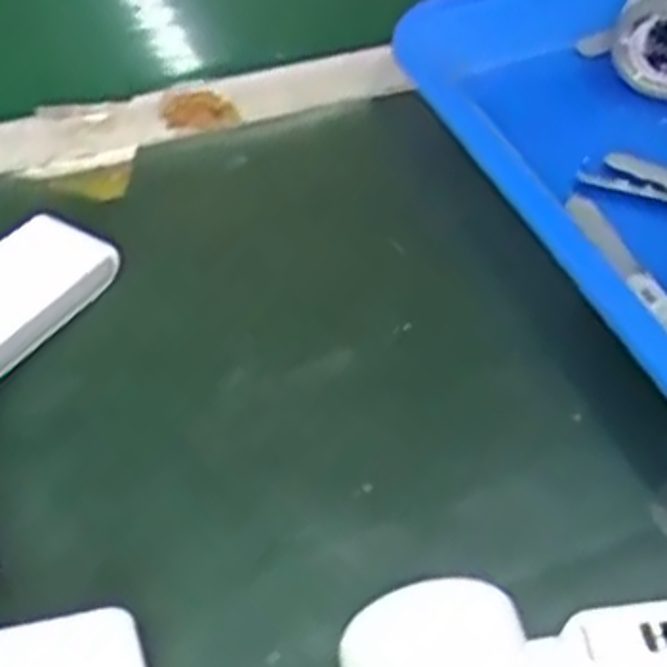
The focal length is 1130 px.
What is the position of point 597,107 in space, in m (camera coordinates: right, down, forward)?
(0.139, -0.119, 0.584)

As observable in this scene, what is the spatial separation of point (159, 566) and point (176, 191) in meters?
0.198

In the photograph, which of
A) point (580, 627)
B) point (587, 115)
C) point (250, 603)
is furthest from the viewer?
point (587, 115)

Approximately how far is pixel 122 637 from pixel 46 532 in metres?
0.062

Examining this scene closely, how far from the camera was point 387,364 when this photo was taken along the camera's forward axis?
484 millimetres

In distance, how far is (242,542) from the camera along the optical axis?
425 millimetres

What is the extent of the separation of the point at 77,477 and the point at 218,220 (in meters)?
0.154

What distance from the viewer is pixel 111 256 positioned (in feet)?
1.609

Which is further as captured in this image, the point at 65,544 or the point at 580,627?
the point at 65,544

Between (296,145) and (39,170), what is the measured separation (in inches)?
4.92

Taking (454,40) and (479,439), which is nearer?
(479,439)

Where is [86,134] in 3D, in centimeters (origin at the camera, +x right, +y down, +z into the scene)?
(-12.2, -9.8, 55.8)

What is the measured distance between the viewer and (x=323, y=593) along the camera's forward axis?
1.333 ft

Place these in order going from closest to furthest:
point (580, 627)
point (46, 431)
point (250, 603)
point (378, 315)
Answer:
point (580, 627), point (250, 603), point (46, 431), point (378, 315)

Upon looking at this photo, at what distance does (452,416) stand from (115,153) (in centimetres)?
21.8

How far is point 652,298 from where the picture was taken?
464 mm

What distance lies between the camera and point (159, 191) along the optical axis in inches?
21.18

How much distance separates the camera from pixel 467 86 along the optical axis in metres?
0.566

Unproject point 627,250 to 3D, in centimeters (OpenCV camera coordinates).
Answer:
(13.7, -3.8, 51.9)

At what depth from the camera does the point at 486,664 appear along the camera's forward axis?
1.147ft

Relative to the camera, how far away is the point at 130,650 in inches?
14.66

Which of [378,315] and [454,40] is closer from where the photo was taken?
[378,315]

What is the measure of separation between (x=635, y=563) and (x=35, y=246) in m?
0.279
